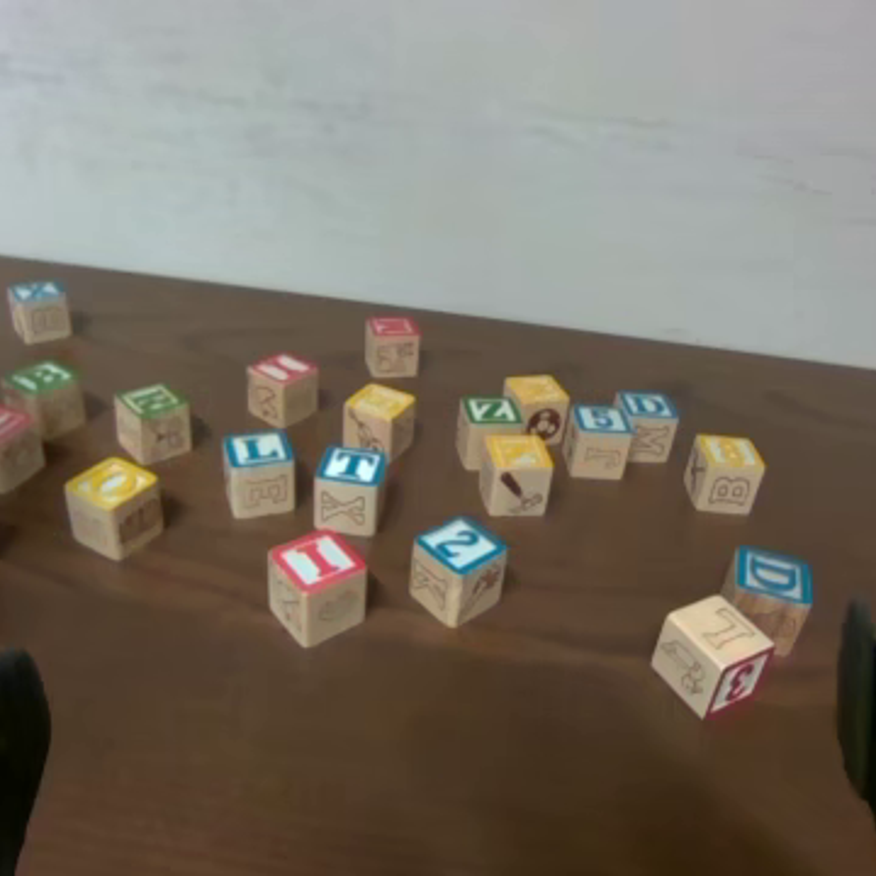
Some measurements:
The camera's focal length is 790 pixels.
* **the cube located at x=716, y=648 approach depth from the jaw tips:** 16.6 cm
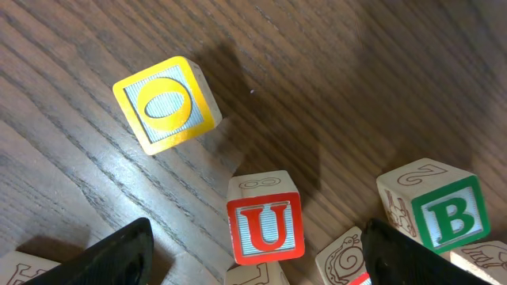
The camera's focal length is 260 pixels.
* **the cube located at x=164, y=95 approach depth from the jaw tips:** 2.2 cm
